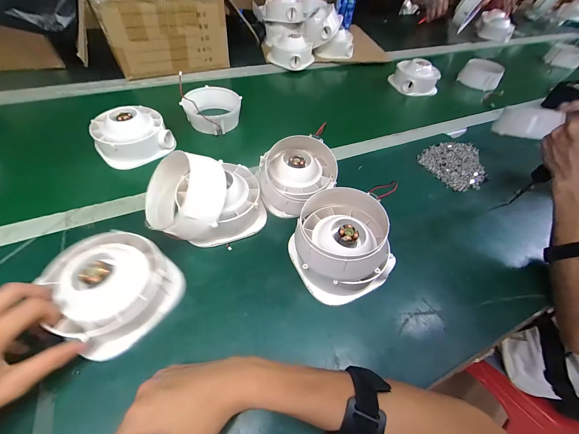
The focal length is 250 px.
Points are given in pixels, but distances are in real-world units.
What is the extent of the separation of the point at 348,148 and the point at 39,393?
0.604 m

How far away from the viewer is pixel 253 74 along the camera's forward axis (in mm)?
765

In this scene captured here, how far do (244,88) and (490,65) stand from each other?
0.773 metres

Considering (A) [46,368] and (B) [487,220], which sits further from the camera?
(B) [487,220]

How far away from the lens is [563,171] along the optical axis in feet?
1.231

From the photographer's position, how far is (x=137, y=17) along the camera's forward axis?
57.2 centimetres

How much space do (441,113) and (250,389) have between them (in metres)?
1.098

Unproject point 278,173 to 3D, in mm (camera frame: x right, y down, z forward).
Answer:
(-18, -74, 422)

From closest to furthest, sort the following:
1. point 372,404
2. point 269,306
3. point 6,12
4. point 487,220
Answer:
point 372,404, point 269,306, point 487,220, point 6,12

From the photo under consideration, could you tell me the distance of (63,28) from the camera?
57.5 cm

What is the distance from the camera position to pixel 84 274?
0.281 meters

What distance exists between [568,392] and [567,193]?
384 mm

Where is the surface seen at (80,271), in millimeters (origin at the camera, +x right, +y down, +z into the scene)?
(-237, 62, 283)

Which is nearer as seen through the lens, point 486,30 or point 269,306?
point 269,306

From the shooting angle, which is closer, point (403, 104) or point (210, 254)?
point (210, 254)

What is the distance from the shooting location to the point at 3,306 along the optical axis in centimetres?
23.5

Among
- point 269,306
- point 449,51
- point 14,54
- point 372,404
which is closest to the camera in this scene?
point 372,404

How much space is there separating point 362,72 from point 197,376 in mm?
1058

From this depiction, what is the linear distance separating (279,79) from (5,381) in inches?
33.76

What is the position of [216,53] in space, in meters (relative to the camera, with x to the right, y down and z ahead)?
(-0.208, -0.466, 0.710)

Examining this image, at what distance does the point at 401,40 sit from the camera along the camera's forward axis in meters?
1.274

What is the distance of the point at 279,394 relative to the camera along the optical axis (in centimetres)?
23.8

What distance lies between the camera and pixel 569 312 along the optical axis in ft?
1.108
